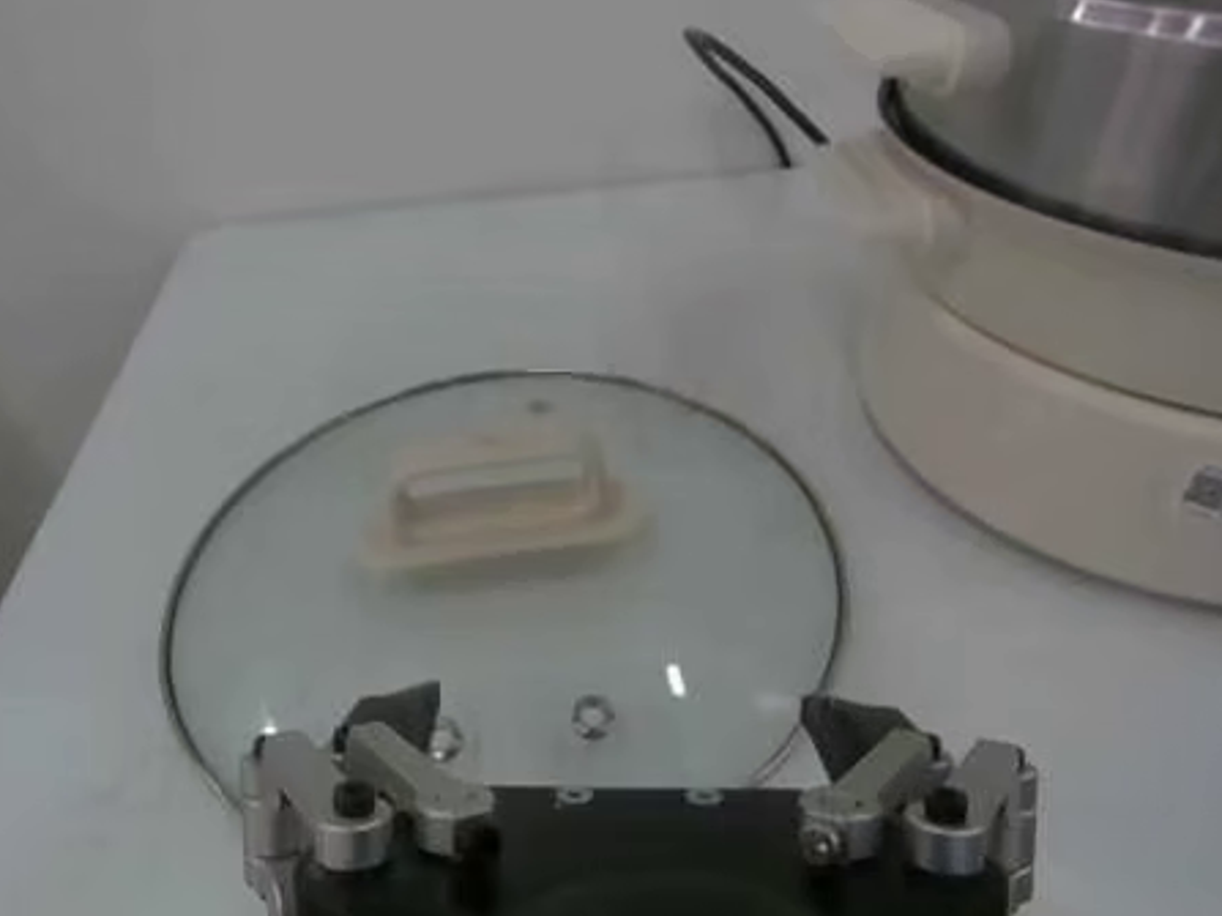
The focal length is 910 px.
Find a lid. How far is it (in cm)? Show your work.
Pixel: (537, 540)
Opposite edges: (175, 584), (839, 577)
Span in the image = √((839 − 175)² + (584 − 577)²) = 664 px
True span ≈ 27.4 cm
Distance = focal length × true span / span in the image = 910 × 27.4 / 664 = 37.6 cm
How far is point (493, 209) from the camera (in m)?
0.640
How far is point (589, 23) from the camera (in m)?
0.586
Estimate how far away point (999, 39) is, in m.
0.282
